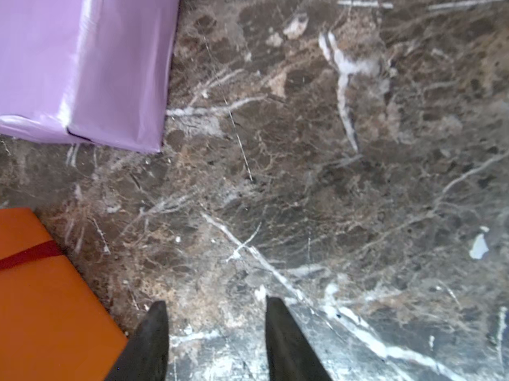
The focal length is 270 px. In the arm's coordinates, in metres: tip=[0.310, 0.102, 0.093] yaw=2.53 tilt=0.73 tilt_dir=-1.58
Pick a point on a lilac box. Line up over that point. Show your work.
Lilac box: at (69, 35)
Where the gripper would land: (277, 261)
Gap right in the picture ≈ -0.096 m
Gap up in the picture ≈ 0.121 m
Picture right, in the arm's axes = (cos(yaw), sin(yaw)) = (cos(2.53), sin(2.53)) = (-0.819, 0.574)
Picture up, in the arm's axes = (-sin(yaw), cos(yaw)) = (-0.574, -0.819)
Move = gap right × picture right + gap up × picture up = -0.096 × (-0.819, 0.574) + 0.121 × (-0.574, -0.819) = (0.009, -0.154) m
Goal = tip + move = (0.310, 0.102) + (0.009, -0.154) = (0.319, -0.052) m
Distance to move = √(0.009² + (-0.154)²) = 0.154 m
Lined up before the move (within 0.02 m)? 0.154 ≥ 0.02, so no
